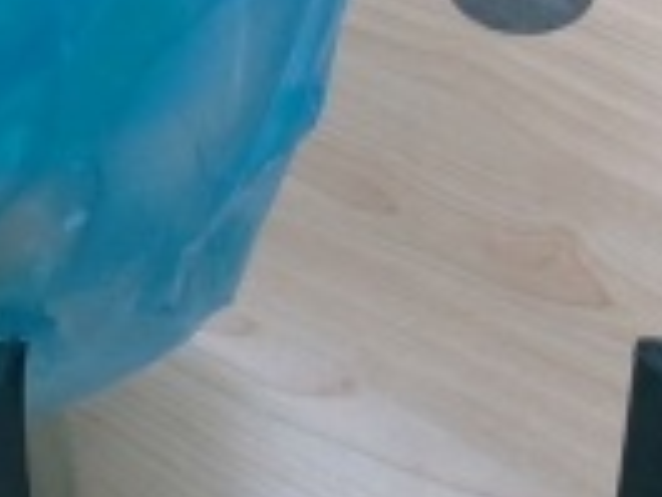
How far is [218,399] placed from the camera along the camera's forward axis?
0.977 ft

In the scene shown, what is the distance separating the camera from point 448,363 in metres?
0.304

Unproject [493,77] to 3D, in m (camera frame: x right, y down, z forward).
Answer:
(0.052, -0.054, 0.364)

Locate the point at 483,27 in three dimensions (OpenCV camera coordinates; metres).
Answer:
(0.050, -0.072, 0.377)

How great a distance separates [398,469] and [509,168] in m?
0.106

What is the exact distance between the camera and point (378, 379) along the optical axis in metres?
0.301

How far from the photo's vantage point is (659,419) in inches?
3.75

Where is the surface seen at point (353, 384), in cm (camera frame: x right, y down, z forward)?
(0.6, 3.8, 30.1)

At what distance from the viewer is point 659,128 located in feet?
1.155

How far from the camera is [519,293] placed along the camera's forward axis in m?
0.317

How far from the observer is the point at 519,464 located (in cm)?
28.7

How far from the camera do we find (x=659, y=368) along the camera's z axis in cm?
9.6

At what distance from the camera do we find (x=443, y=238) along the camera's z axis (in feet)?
1.076
